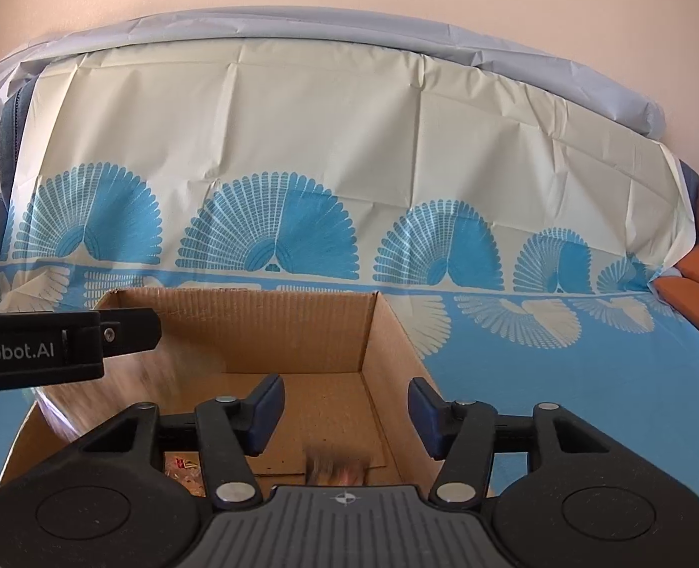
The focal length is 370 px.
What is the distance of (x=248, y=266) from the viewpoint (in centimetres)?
53.4

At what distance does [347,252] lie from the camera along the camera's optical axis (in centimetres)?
58.7

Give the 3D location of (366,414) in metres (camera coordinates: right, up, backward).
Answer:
(0.017, -0.129, -0.356)

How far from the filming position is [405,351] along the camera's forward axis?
300 mm

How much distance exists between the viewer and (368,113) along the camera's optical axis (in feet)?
1.88

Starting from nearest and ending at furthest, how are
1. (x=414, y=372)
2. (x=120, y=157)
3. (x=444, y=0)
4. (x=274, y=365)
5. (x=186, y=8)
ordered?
(x=414, y=372)
(x=274, y=365)
(x=120, y=157)
(x=186, y=8)
(x=444, y=0)

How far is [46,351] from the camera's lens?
0.08 meters

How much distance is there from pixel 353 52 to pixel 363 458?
0.61 meters

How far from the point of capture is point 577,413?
0.41 metres

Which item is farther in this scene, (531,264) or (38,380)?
(531,264)

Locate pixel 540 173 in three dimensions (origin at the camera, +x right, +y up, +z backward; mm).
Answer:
(394, 230, -678)

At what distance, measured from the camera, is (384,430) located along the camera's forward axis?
333 mm

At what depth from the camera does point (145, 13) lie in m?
0.54

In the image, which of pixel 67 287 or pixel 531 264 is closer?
pixel 67 287

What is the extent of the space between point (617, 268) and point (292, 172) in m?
0.81

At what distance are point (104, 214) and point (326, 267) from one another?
355mm

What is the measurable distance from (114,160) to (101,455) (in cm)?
56.7

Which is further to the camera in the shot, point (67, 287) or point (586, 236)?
point (586, 236)

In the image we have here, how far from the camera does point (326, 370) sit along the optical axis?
404mm

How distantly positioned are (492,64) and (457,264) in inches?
16.55

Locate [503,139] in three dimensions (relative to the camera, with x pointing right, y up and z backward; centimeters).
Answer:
(29.8, 28.1, -64.4)

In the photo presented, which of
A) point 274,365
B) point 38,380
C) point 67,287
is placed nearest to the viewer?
point 38,380

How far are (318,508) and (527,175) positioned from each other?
0.76 meters
